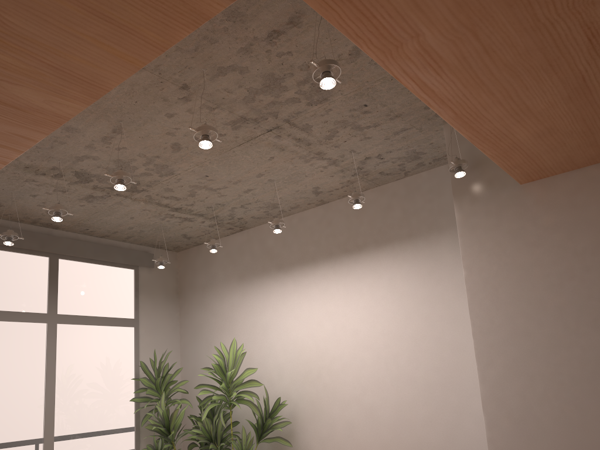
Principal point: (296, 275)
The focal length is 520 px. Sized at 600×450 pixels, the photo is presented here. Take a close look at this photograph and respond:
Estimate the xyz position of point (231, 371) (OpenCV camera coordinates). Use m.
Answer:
(-0.61, 0.92, 4.91)

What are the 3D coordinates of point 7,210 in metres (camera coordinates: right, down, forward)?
(-2.70, -0.61, 4.85)

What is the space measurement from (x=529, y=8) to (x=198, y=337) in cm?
523

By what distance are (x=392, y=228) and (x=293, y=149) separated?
1.30m

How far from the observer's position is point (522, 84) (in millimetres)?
2186

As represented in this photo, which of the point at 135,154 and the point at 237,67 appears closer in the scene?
the point at 237,67

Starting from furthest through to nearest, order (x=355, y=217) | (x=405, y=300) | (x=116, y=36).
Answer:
1. (x=355, y=217)
2. (x=405, y=300)
3. (x=116, y=36)

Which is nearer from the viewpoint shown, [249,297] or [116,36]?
[116,36]

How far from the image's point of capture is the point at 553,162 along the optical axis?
9.97ft

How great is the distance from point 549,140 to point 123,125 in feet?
8.62

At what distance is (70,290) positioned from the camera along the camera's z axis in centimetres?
549

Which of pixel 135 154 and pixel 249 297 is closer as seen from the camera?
pixel 135 154

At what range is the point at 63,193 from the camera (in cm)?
454

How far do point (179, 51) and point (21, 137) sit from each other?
1108 millimetres

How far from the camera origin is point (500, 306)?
3368mm

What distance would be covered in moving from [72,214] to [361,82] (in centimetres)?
234

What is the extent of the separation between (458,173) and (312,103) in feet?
3.55

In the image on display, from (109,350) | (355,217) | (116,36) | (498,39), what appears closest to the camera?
(116,36)

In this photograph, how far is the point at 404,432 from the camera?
4453 millimetres

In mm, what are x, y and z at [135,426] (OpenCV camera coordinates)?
(-1805, 1697, 5789)

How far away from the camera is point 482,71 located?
81.4 inches

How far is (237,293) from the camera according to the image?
5942 mm

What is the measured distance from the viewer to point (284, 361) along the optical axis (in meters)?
5.38
